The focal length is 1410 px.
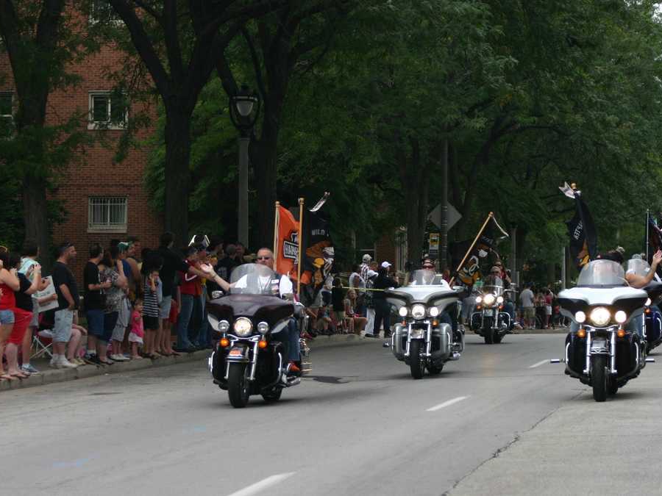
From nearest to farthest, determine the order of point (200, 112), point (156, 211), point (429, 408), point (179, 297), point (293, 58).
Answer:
point (429, 408)
point (179, 297)
point (293, 58)
point (200, 112)
point (156, 211)

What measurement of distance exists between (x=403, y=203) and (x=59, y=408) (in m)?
32.5

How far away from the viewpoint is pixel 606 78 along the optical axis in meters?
39.0

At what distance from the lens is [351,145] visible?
36904mm

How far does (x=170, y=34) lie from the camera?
25703mm

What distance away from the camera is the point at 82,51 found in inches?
1113

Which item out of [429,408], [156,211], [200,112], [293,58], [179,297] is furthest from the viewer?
[156,211]

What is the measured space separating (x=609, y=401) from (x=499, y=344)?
595 inches

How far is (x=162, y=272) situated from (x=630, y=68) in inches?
978

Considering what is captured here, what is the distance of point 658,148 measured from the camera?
42.8m

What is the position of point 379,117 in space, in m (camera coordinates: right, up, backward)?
(1.23, 3.32, -35.92)

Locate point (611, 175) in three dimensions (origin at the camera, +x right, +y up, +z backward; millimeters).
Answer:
(8394, 2157, -41967)

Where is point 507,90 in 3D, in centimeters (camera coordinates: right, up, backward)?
(405, 363, -3229)

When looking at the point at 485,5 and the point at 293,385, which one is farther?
the point at 485,5

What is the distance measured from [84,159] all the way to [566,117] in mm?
17618

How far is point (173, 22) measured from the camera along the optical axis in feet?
84.4

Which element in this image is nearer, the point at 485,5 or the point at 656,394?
the point at 656,394

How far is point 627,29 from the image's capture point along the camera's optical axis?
42.2 metres

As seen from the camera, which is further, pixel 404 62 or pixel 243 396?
pixel 404 62

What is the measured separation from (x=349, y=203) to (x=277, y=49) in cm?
1648

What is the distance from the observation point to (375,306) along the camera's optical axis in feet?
108

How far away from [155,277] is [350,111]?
13950 millimetres

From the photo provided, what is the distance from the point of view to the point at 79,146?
2375 centimetres
